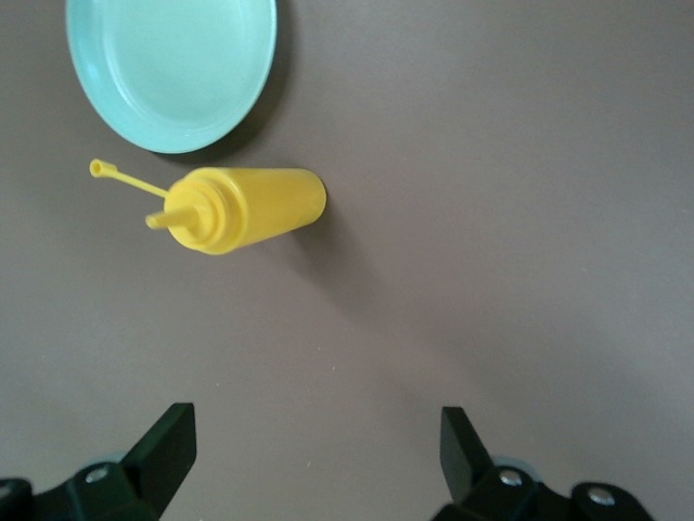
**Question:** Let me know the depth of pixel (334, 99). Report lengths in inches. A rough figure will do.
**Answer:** 13 in

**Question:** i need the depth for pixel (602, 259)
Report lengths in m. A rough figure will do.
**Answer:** 0.30 m

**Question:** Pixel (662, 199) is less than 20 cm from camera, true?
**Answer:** no

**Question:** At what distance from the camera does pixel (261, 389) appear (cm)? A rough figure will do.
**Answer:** 41 cm

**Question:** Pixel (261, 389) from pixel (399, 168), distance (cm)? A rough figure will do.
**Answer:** 25 cm

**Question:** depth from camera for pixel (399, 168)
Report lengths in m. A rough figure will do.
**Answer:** 0.33 m

